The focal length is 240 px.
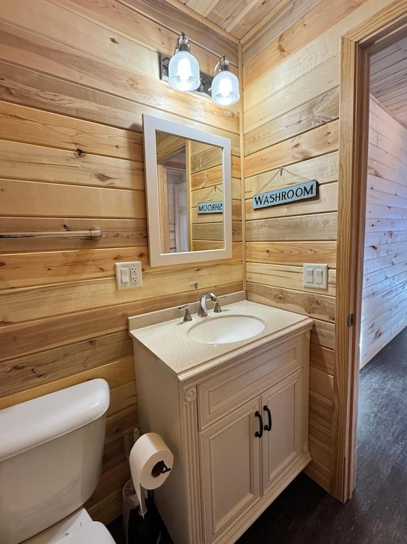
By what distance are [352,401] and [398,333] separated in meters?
2.63

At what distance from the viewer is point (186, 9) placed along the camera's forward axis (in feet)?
3.86

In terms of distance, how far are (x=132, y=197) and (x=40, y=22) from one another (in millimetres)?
700

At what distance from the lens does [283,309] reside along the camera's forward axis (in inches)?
55.4

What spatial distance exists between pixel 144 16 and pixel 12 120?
80 centimetres

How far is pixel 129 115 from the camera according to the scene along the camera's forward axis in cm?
108

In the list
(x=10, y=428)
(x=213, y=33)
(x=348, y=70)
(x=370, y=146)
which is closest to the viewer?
(x=10, y=428)

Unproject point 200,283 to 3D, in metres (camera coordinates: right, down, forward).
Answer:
(-0.02, 0.06, 1.41)

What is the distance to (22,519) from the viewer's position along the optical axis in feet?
2.64

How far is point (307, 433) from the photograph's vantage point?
4.46ft

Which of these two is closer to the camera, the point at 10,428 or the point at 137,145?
the point at 10,428

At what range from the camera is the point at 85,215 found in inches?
39.8

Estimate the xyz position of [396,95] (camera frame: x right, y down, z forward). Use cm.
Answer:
(167, -153, 203)

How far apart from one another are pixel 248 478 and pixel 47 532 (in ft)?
2.52

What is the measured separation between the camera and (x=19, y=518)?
80cm

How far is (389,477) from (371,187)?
7.00 feet

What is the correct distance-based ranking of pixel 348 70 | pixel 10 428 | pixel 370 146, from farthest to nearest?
pixel 370 146 > pixel 348 70 > pixel 10 428

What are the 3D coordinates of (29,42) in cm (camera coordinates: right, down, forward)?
(-64, -85, 85)

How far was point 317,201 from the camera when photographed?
3.82ft

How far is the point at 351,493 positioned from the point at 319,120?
1872 millimetres

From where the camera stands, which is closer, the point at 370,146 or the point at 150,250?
the point at 150,250

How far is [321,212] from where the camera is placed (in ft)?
3.80
